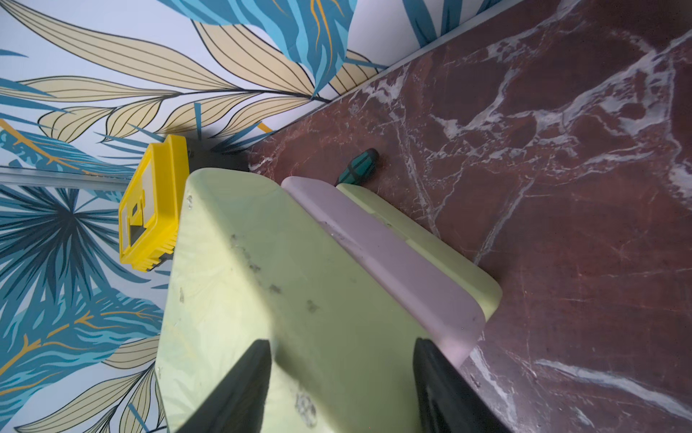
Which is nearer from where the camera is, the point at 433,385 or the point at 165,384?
the point at 433,385

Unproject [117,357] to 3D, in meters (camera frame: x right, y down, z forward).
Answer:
(-0.627, 0.378, 0.683)

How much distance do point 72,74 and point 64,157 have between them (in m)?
0.35

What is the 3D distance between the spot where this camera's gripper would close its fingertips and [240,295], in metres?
0.05

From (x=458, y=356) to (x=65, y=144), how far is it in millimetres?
743

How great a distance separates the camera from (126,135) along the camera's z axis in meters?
0.48

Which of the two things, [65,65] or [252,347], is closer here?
[252,347]

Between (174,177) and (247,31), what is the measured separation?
0.27 meters

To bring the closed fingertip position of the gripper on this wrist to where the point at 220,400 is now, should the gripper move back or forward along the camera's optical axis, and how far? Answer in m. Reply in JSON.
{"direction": "back", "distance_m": 0.031}

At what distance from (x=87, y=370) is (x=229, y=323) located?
86.1cm

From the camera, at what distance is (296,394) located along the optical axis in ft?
0.29

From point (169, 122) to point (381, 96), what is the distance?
388 mm

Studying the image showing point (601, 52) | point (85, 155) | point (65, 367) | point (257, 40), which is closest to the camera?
point (601, 52)

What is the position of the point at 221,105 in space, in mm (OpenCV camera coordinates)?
(-203, -170, 413)

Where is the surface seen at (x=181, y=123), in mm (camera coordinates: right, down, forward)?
(-298, -156, 455)

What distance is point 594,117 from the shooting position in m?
0.20

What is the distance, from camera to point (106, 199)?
0.70m

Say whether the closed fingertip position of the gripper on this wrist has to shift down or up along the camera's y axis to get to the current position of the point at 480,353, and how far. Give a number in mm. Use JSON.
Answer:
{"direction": "down", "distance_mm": 87}

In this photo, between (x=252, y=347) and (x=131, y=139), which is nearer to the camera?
(x=252, y=347)

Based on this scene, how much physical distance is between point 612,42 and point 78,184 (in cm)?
103.2

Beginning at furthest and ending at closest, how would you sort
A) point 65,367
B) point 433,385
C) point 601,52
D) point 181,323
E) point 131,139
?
point 65,367, point 131,139, point 601,52, point 181,323, point 433,385

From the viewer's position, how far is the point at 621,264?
194 millimetres

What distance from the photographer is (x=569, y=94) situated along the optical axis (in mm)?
215

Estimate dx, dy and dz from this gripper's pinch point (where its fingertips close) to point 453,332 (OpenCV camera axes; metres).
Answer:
(0.062, 0.010, 0.038)

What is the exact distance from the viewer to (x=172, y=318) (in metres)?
0.19

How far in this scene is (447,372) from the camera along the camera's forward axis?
0.07 metres

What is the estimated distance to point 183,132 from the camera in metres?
0.49
